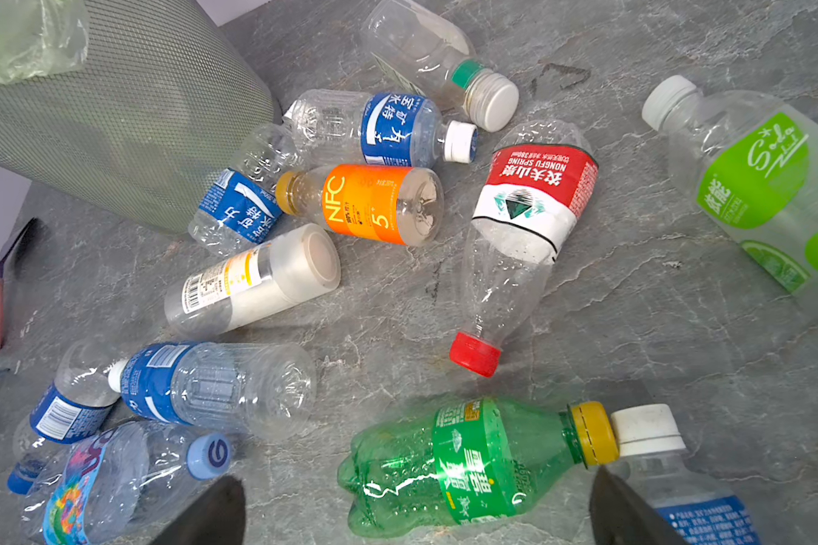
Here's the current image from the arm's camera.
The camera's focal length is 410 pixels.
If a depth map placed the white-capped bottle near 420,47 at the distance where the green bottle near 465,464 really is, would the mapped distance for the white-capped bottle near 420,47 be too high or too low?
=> too low
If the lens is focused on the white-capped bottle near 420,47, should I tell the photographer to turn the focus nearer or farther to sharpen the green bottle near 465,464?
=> nearer
